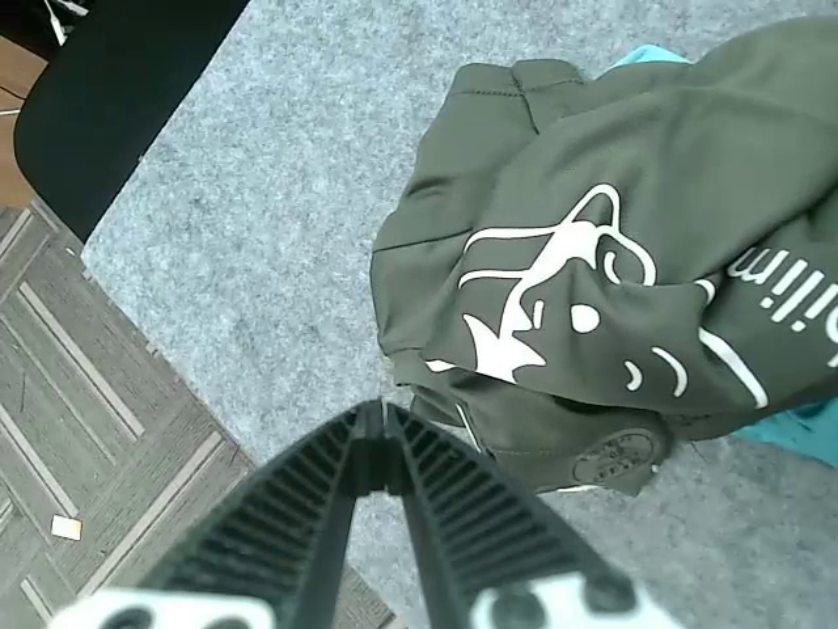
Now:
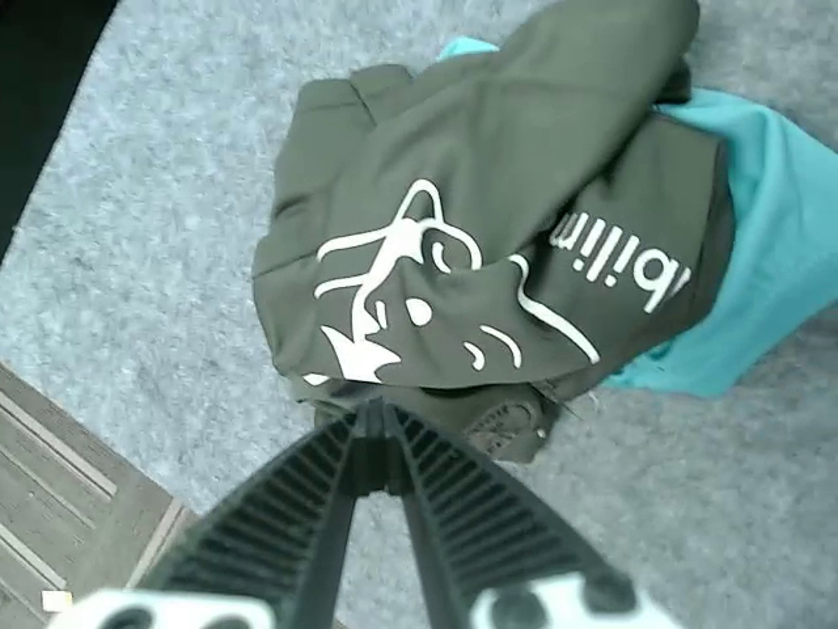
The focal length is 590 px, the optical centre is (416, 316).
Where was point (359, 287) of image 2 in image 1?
[518, 281]
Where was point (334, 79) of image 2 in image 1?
[495, 65]
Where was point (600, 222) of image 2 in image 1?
[801, 263]
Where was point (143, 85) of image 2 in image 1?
[295, 40]
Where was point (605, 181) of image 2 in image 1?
[809, 220]
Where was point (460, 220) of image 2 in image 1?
[637, 233]
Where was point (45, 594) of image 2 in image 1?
[56, 519]
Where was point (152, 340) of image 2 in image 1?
[256, 294]
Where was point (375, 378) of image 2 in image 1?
[510, 377]
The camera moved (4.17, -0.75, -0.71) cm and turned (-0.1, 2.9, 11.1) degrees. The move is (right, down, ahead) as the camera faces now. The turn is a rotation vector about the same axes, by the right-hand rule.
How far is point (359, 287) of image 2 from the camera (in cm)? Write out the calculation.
In image 1: (518, 281)
Lens distortion: small
With the camera's turn undone = (518, 281) rotated by (0.1, -2.9, -11.1) degrees = (479, 264)
Shift in x = 479 - 359 = 120 px
Pixels from centre = 479 - 416 = 63 px
Depth = (focal length · move right - pixels from centre · move ahead) / shift = (590 · 4.17 - 63 · (-0.71)) / 120 = (2460.3 - (-44.73)) / 120 = 2505.03 / 120 = 20.9 cm
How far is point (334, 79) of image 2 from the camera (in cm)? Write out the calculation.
In image 1: (495, 65)
Lens distortion: small
With the camera's turn undone = (495, 65) rotated by (0.1, -2.9, -11.1) degrees = (415, 57)
Shift in x = 415 - 334 = 81 px
Pixels from centre = 415 - 416 = -1 px
Depth = (focal length · move right - pixels from centre · move ahead) / shift = (590 · 4.17 - (-1) · (-0.71)) / 81 = (2460.3 - 0.71) / 81 = 2459.59 / 81 = 30.4 cm
